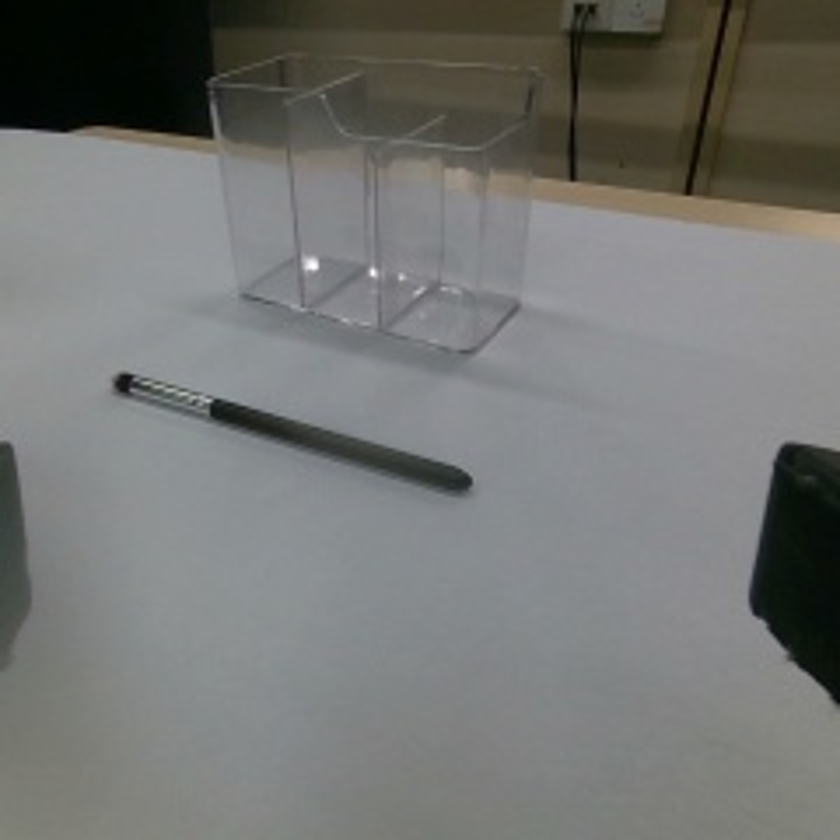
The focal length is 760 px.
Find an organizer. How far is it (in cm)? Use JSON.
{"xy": [376, 148], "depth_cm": 28.5}
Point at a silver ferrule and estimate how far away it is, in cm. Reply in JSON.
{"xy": [148, 390], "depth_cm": 30.4}
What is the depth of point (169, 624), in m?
0.212
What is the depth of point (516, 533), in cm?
23.1
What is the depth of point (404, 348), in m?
0.325
